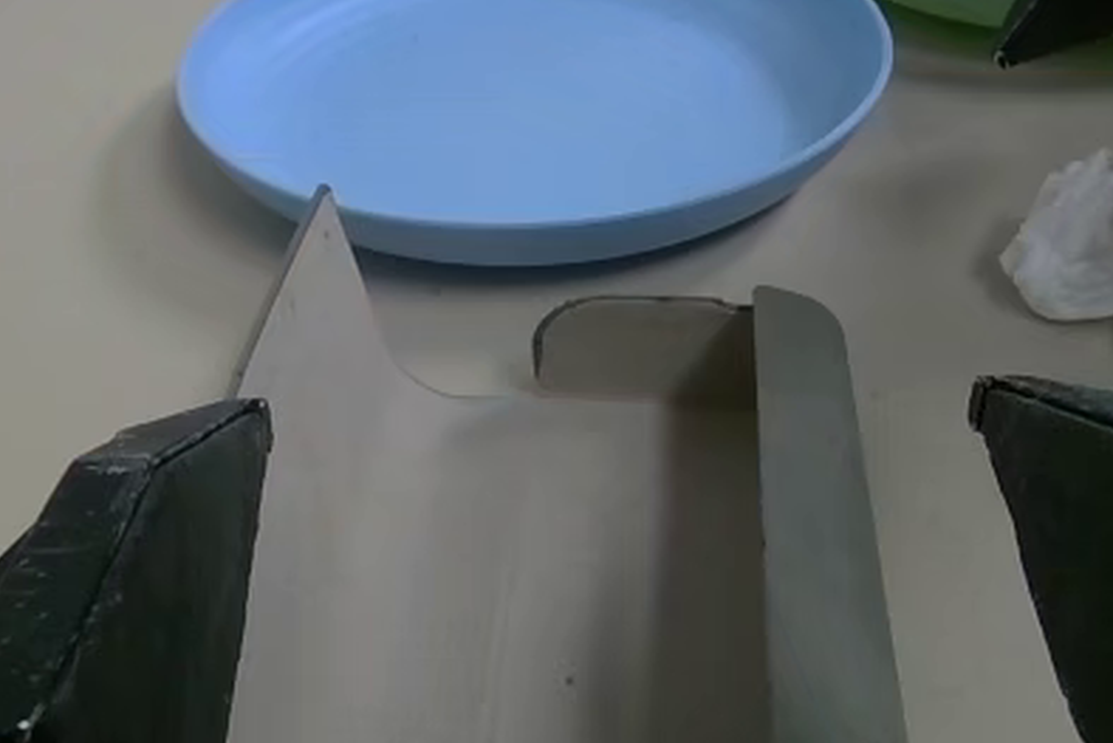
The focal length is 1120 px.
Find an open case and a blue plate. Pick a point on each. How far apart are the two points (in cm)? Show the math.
Open case: pixel (566, 608), depth ≈ 18.4 cm
Blue plate: pixel (538, 69), depth ≈ 32.5 cm
Gap in the image plane ≈ 11.9 cm
Depth gap = 32.5 - 18.4 = 14.1 cm
Distance = √(gap in the image plane² + depth gap²) = √(11.9² + 14.1²) = 18.5 cm
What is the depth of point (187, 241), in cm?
26.5
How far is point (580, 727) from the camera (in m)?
0.169
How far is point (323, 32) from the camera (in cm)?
34.6
